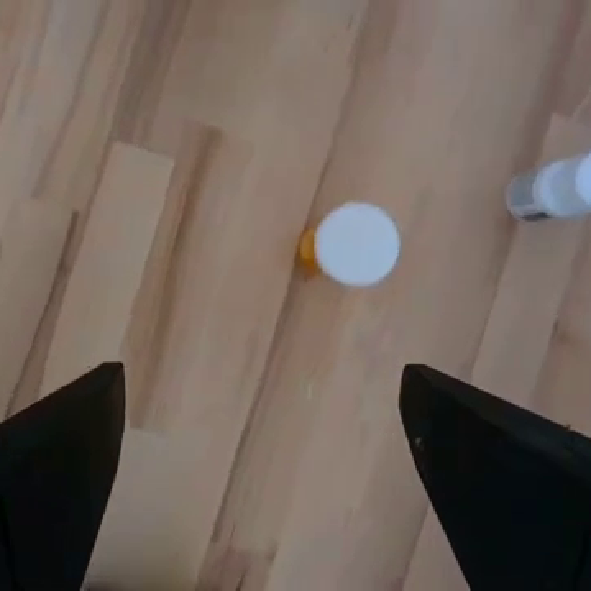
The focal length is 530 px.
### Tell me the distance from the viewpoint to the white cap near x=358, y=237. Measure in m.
0.28 m, roughly.

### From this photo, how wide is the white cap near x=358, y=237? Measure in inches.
The white cap near x=358, y=237: about 2 in.

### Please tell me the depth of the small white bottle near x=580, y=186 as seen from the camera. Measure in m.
Roughly 0.29 m from the viewpoint.

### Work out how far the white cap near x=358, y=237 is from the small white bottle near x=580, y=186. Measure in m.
That's roughly 0.13 m.

